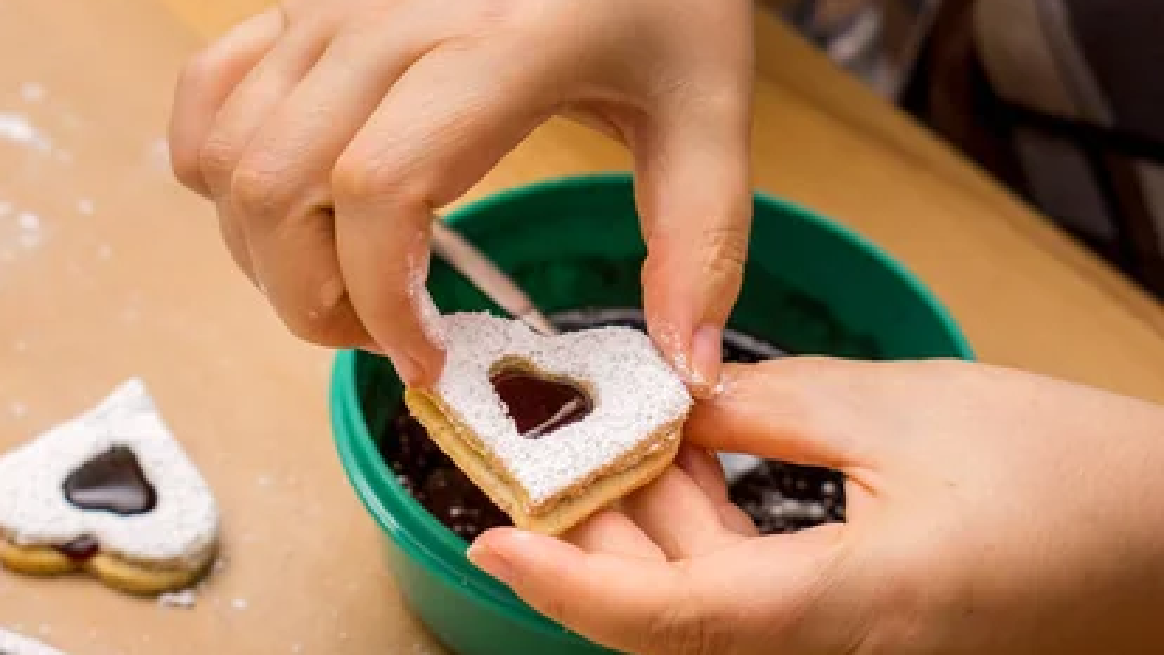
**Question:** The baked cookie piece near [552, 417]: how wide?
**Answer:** Roughly 52 millimetres

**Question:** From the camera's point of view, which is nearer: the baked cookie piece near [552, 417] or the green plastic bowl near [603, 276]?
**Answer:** The baked cookie piece

